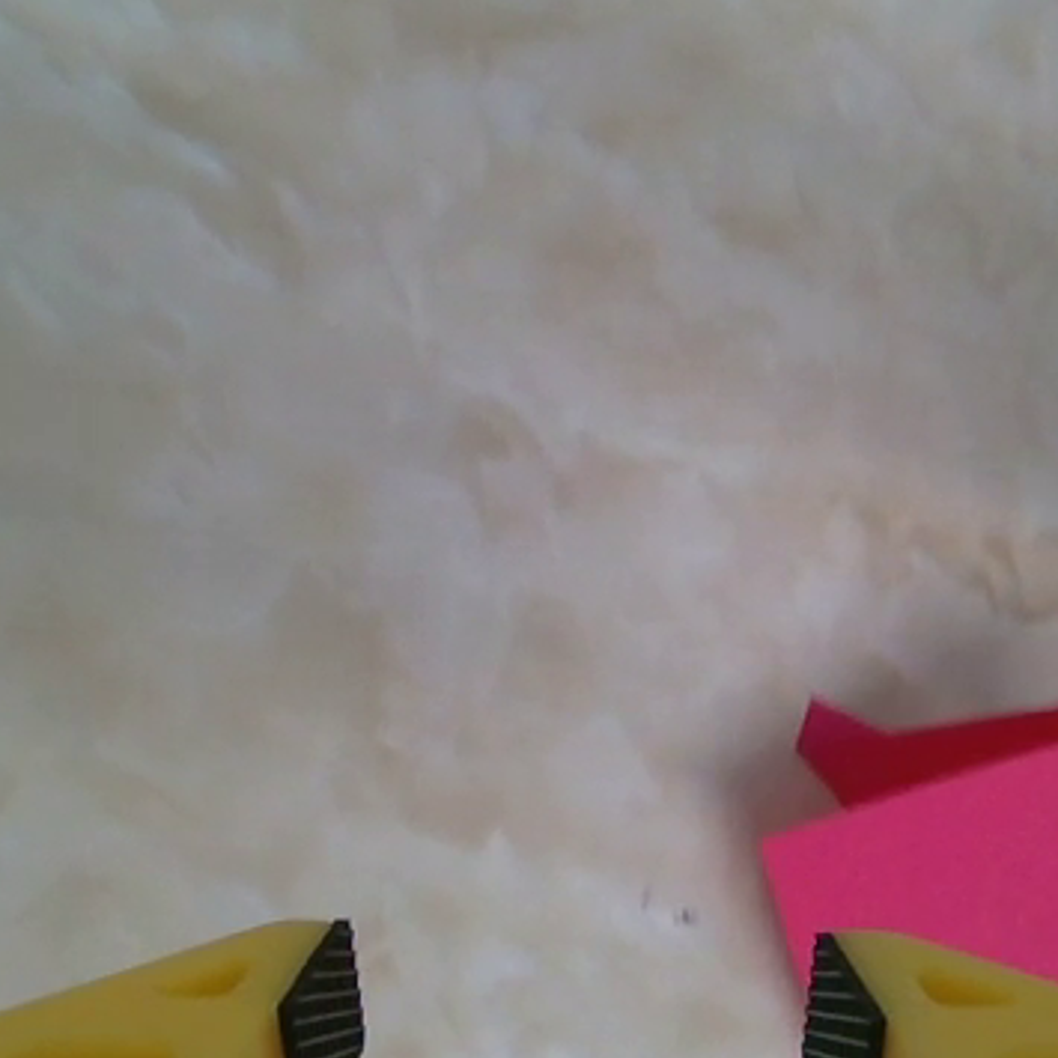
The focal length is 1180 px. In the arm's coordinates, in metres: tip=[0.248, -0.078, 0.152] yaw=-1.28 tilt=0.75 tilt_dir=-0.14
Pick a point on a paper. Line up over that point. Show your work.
Paper: pixel (1044, 841)
Where the gripper would land: (312, 880)
Gap right in the picture ≈ 0.130 m
Gap up in the picture ≈ 0.008 m
Picture right, in the arm's axes = (cos(yaw), sin(yaw)) = (cos(-1.28), sin(-1.28)) = (0.287, -0.958)
Picture up, in the arm's axes = (-sin(yaw), cos(yaw)) = (0.958, 0.287)
Move = gap right × picture right + gap up × picture up = 0.130 × (0.287, -0.958) + 0.008 × (0.958, 0.287) = (0.045, -0.122) m
Target = tip + move = (0.248, -0.078) + (0.045, -0.122) = (0.293, -0.200) m
Distance to move = √(0.045² + (-0.122)²) = 0.130 m
Already lined up (within 0.02 m)? 0.130 ≥ 0.02, so no
